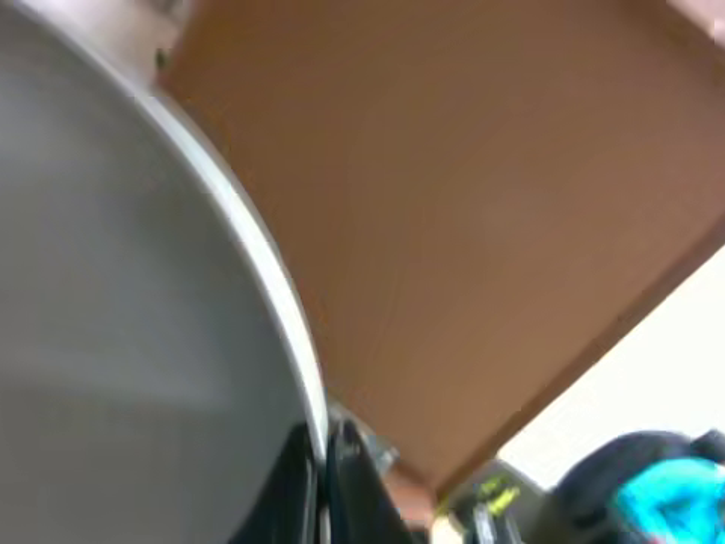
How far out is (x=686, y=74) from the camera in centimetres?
57.7

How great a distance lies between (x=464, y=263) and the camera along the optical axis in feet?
2.161

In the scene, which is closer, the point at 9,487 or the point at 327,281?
the point at 9,487

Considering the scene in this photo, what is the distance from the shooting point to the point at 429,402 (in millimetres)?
726

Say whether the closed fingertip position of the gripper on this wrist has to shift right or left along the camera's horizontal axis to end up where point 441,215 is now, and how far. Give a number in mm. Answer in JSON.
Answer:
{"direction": "right", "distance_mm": 109}

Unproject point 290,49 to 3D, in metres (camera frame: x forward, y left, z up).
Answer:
(0.624, 0.093, 0.286)

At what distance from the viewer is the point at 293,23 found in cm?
61.7

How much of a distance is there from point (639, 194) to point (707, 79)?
0.140 metres

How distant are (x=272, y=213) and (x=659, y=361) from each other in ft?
4.487

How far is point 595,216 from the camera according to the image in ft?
2.057

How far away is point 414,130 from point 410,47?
9.8 centimetres

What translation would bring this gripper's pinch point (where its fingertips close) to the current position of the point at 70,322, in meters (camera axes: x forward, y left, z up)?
(0.019, 0.064, 0.022)

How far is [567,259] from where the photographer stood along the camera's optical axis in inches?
25.38

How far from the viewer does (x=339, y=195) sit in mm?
655

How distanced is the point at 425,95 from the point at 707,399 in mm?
1457

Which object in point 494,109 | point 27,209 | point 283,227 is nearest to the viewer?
point 27,209

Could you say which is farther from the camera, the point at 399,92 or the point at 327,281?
the point at 327,281

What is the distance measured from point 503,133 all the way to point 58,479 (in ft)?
1.949

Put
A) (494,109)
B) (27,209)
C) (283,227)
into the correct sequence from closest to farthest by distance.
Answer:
(27,209), (494,109), (283,227)

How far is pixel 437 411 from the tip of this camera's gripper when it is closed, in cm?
67.0

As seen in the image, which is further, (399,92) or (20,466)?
(399,92)

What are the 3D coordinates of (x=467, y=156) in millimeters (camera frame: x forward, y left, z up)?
(624, -130, 145)

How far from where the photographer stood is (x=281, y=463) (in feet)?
0.244

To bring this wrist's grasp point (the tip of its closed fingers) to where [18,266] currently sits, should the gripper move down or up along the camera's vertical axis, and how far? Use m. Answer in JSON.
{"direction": "up", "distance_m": 0.035}

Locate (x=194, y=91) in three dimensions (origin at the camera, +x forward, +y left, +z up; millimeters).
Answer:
(655, 231, 247)

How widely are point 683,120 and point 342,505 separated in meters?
0.677

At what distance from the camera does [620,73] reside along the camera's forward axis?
1.912 ft
